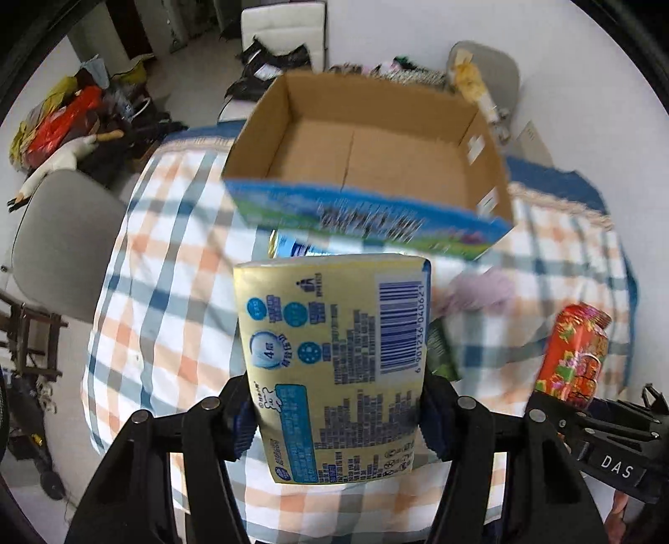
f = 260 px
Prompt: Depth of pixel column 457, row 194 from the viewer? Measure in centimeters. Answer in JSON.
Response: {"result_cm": 35.3}

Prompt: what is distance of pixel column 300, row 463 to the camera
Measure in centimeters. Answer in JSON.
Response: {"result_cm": 8.3}

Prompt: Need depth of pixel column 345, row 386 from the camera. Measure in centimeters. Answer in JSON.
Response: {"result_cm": 8.0}

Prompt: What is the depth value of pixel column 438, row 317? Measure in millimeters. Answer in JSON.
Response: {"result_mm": 297}

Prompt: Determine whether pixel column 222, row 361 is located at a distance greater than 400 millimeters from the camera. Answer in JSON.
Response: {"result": false}

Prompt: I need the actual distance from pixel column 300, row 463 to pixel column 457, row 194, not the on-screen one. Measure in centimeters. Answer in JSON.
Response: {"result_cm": 39.7}

